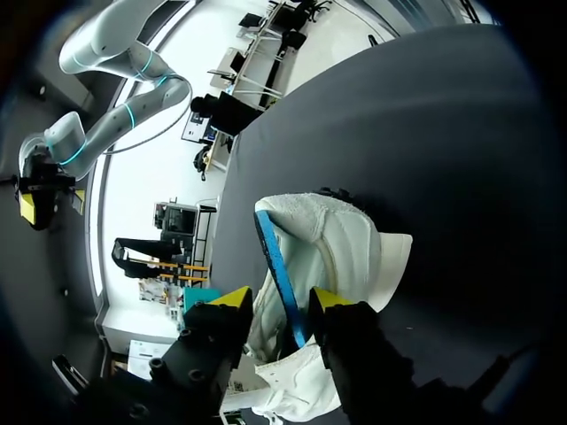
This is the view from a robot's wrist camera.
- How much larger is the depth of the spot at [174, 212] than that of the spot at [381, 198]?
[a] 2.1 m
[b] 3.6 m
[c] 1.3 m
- [a] 2.1 m
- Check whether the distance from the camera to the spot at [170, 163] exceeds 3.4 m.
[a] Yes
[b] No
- [b] No
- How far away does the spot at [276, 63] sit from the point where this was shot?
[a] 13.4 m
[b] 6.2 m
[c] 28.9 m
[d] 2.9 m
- [d] 2.9 m
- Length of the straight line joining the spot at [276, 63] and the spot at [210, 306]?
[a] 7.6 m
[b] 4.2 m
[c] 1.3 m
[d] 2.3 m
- [b] 4.2 m
